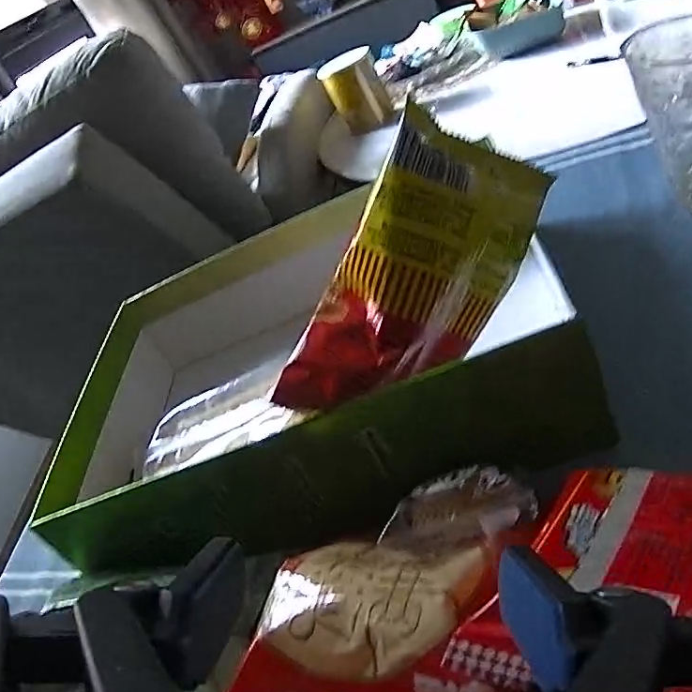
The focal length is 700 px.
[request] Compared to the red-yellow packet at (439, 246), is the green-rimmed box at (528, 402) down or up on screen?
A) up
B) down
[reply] B
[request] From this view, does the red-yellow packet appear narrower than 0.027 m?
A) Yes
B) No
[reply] B
